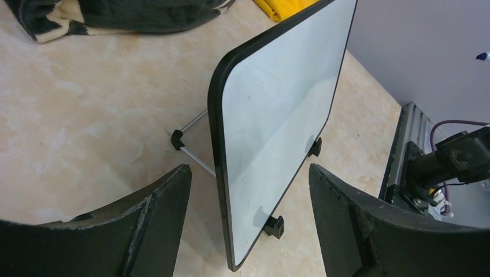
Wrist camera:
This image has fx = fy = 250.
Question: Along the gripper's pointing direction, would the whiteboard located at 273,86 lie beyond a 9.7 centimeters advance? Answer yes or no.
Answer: no

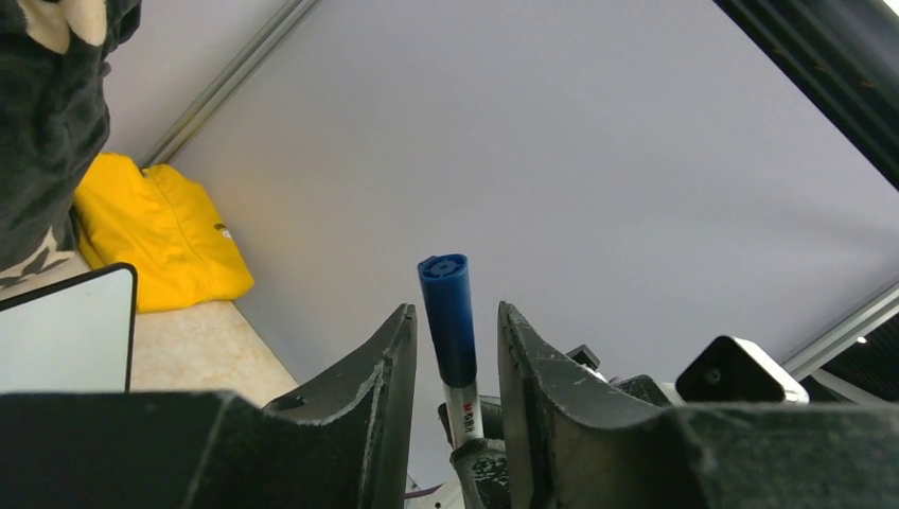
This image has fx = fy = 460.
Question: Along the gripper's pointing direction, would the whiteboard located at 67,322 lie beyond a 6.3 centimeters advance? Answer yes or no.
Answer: yes

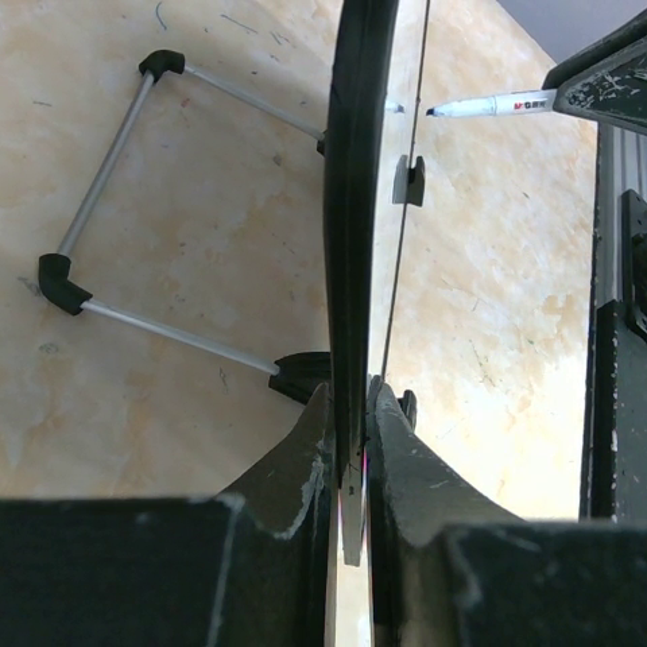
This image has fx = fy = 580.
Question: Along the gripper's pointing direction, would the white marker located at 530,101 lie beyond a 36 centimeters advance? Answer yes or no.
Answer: no

